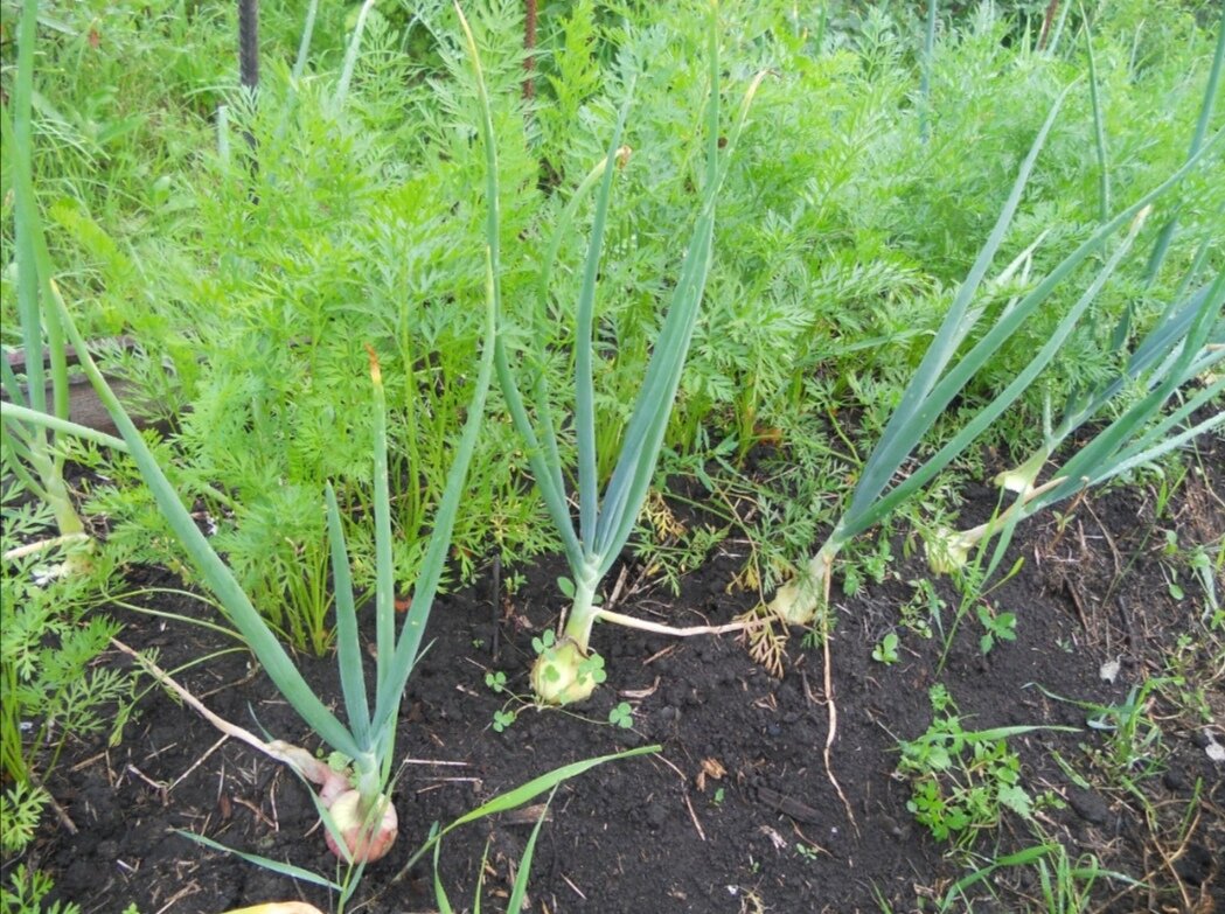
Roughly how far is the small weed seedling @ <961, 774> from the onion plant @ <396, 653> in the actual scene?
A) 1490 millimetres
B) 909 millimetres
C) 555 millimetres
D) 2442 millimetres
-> C
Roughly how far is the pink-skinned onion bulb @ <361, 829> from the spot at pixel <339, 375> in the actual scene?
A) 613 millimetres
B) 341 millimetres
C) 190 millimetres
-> B
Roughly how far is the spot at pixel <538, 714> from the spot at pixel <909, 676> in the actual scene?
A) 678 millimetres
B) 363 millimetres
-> B
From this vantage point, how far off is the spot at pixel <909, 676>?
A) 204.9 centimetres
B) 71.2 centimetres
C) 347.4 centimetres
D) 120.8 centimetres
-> D
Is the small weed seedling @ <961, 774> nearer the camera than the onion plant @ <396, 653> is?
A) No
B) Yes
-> A
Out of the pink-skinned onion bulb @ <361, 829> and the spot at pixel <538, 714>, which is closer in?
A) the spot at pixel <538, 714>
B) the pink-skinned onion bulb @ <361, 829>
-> B
